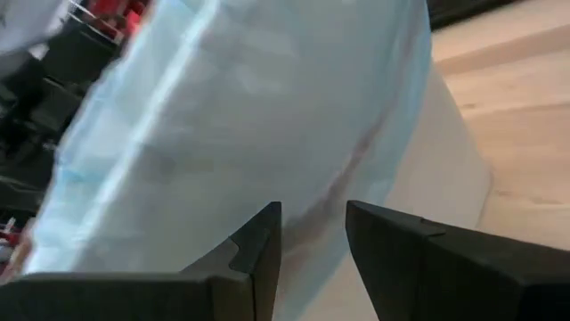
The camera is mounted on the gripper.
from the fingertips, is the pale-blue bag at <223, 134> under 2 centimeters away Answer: no
